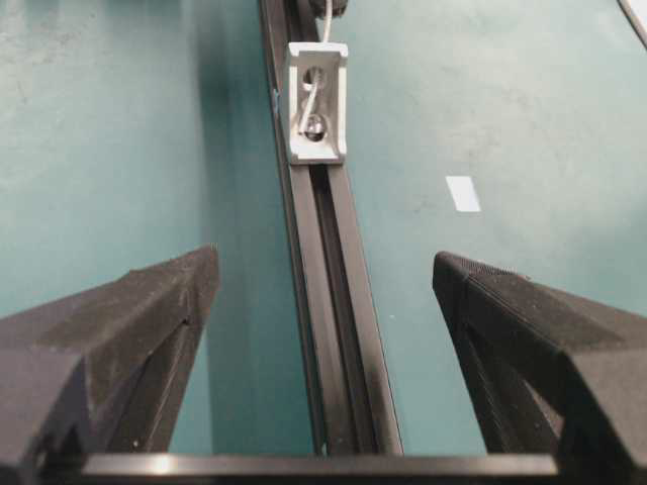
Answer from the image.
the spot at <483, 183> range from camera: 26.8 cm
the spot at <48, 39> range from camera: 27.2 cm
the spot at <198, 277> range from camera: 14.7 cm
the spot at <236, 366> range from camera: 20.5 cm
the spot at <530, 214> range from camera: 26.2 cm
